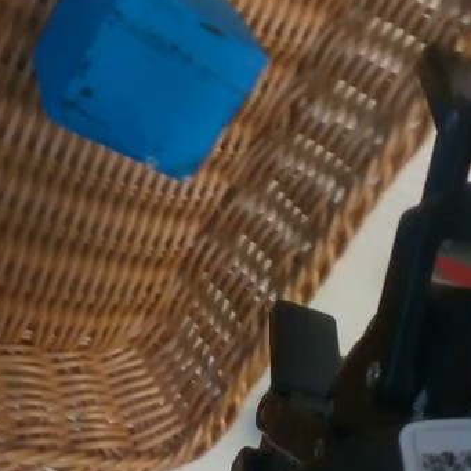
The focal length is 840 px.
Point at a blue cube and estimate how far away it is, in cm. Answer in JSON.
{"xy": [148, 62], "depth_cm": 24.9}
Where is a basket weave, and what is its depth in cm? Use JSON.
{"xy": [47, 307], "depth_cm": 35.8}
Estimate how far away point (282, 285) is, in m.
0.334
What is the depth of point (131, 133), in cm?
26.2
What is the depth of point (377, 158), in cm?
30.4
